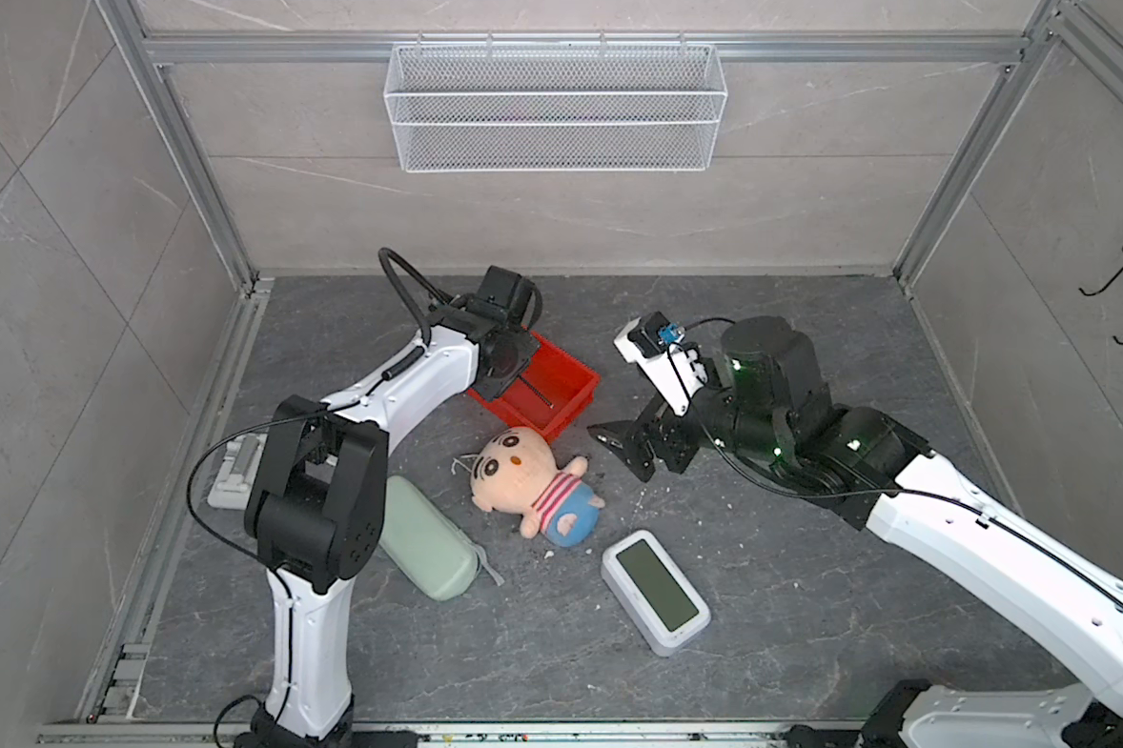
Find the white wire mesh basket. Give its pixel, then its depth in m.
(638, 115), 0.904 m
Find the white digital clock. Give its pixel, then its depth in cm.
(669, 612), 81.7 cm
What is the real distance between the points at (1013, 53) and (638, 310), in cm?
63.7
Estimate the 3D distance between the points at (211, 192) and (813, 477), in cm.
99.8
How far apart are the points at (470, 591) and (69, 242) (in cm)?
63.6
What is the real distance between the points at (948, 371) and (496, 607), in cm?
84.4
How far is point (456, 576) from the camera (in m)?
0.861
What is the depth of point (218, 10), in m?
0.911
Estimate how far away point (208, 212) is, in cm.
112.5
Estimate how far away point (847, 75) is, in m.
0.990
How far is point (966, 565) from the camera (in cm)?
47.7
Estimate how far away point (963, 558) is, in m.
0.475
